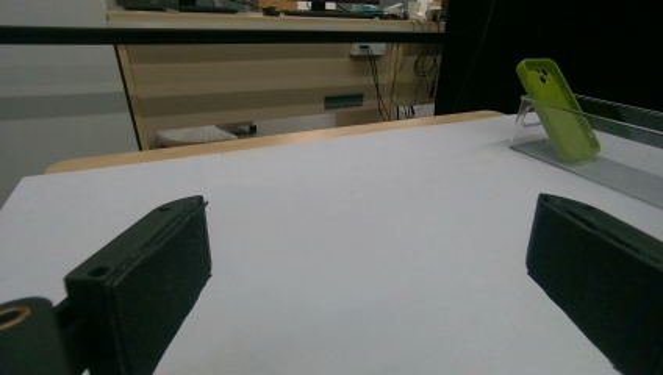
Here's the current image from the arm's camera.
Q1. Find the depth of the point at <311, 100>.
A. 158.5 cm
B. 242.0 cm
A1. A

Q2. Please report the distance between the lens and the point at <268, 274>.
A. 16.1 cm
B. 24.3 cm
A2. B

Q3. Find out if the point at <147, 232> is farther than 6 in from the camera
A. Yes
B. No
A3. B

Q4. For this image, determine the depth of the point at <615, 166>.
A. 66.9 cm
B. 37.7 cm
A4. B

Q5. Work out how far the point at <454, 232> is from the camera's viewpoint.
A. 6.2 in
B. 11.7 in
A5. B

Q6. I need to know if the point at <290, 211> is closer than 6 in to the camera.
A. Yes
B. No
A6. B

